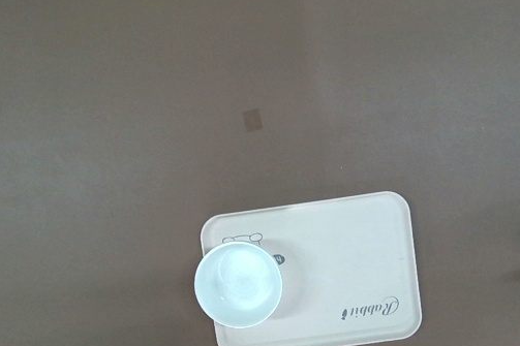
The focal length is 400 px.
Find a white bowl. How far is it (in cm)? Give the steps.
Position in the image: (239, 284)
Edges: (194, 285), (281, 285)
Span in pixels = 281 - 194 = 87 px
Real span ≈ 11.7 cm
Distance = focal length × real span / span in pixels = 400 × 11.7 / 87 = 53.8 cm
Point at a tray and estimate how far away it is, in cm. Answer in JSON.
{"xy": [363, 231], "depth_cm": 58.2}
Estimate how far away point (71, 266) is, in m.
0.600
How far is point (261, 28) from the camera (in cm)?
56.4
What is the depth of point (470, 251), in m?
0.583
